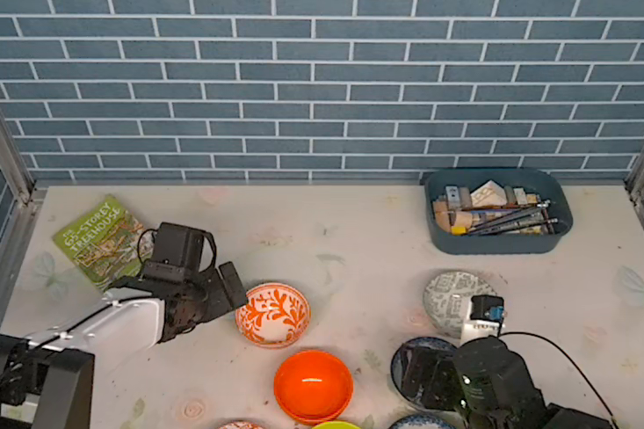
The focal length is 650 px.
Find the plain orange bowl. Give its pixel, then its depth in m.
(313, 387), 0.931 m
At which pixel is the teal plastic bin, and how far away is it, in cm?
(473, 211), 116.3 cm
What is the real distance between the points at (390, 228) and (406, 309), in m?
0.18
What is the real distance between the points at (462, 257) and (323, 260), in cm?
24.4
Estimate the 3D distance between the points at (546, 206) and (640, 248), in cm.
18.0
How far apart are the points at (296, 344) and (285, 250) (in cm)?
20.3
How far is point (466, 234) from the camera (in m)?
1.12
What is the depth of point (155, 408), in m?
0.94
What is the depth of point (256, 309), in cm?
102.0
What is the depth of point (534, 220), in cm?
115.2
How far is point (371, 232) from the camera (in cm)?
116.2
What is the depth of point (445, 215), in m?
1.15
